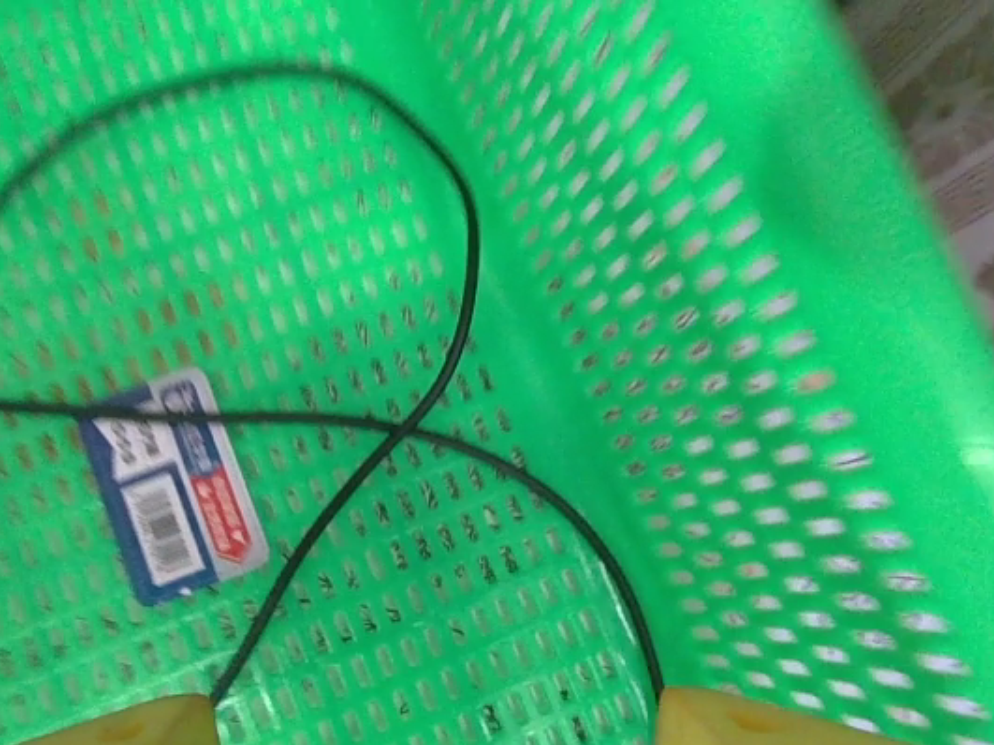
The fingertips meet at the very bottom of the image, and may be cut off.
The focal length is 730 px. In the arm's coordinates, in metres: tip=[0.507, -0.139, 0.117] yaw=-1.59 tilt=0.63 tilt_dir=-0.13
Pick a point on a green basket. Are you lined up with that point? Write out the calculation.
Green basket: at (729, 347)
Spot straight below the gripper: (404, 658)
Gap right in the image ≈ 0.060 m
Gap up in the image ≈ 0.062 m
Image right, in the arm's axes = (cos(yaw), sin(yaw)) = (cos(-1.59), sin(-1.59)) = (-0.019, -1.000)
Image up, in the arm's axes = (-sin(yaw), cos(yaw)) = (1.000, -0.019)
Move = gap right × image right + gap up × image up = 0.060 × (-0.019, -1.000) + 0.062 × (1.000, -0.019) = (0.061, -0.061) m
New position = tip + move = (0.507, -0.139) + (0.061, -0.061) = (0.568, -0.200) m
Distance to move = √(0.061² + (-0.061)²) = 0.086 m
Lined up (within 0.02 m)? 0.086 ≥ 0.02, so no
